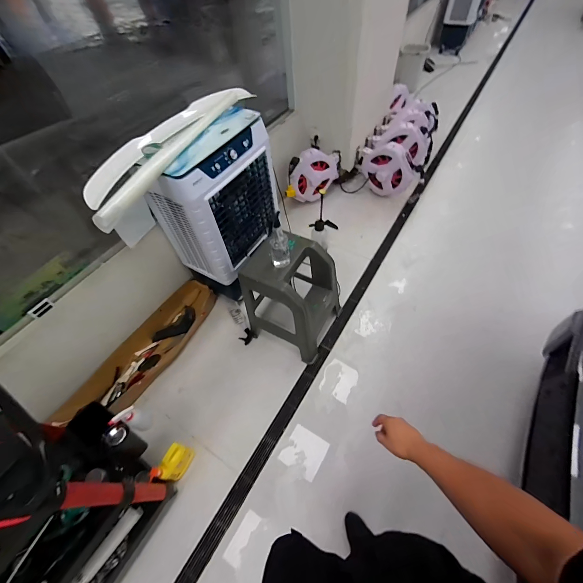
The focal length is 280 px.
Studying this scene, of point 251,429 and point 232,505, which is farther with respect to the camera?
point 251,429

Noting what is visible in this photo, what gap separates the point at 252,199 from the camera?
1591 millimetres

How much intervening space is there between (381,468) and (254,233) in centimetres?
146.8

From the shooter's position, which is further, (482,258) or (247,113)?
(482,258)

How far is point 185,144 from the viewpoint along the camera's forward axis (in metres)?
1.266

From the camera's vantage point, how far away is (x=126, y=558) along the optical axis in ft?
3.812

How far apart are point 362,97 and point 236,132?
1415 mm

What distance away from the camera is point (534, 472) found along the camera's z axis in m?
0.868

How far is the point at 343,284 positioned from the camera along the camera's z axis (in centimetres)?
196.7

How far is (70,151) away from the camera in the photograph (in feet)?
5.534

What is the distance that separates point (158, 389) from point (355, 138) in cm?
243.8

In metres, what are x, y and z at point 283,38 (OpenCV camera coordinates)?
(-0.058, -1.866, 2.074)

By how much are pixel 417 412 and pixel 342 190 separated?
1.995m

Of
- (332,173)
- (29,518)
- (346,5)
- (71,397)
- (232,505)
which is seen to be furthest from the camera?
(332,173)

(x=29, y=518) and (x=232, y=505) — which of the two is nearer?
(x=29, y=518)

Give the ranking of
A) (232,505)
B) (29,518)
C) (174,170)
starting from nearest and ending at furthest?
(29,518) < (174,170) < (232,505)

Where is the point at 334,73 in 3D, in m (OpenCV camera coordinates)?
(0.324, -1.643, 2.114)

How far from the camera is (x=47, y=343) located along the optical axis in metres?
1.379

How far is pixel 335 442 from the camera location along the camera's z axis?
1.516 metres

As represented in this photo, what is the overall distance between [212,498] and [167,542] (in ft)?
0.805

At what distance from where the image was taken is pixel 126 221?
107.7 centimetres

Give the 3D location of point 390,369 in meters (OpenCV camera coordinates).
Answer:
(0.619, 0.487, 1.749)

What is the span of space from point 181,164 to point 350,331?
134.4 cm
